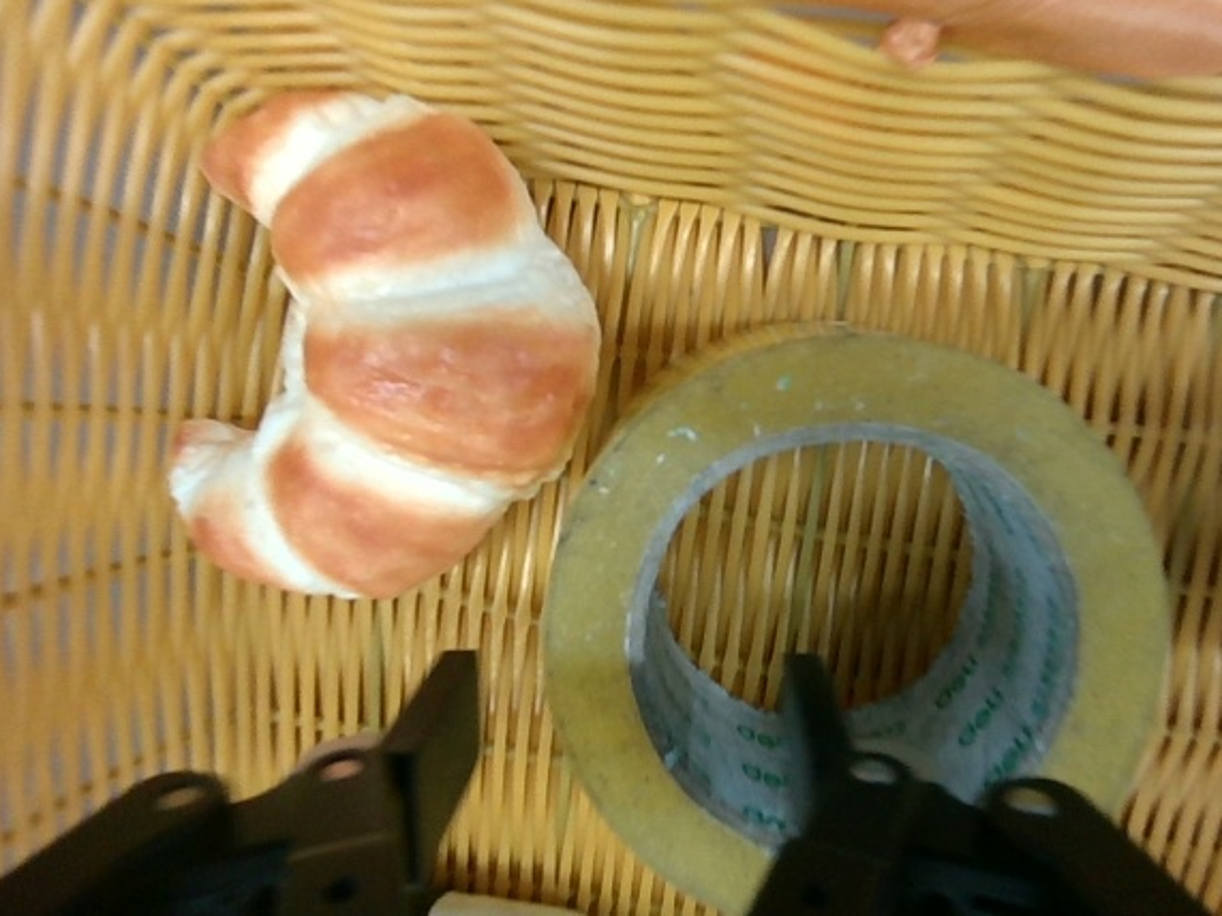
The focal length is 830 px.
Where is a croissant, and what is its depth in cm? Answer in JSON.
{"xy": [439, 349], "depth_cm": 13.9}
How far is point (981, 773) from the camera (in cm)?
16.2
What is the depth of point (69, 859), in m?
0.094
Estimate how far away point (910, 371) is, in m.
0.139
